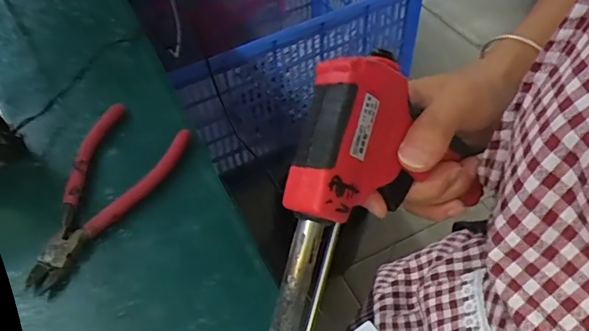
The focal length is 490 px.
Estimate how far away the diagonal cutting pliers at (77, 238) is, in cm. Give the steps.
Edges: (181, 130), (46, 291)
Real size across the view ≈ 15.6 cm
Size in the image = √((181 - 46)² + (291 - 130)²) = 210 px
Distance = focal length × real size / size in the image = 490 × 15.6 / 210 = 36.4 cm
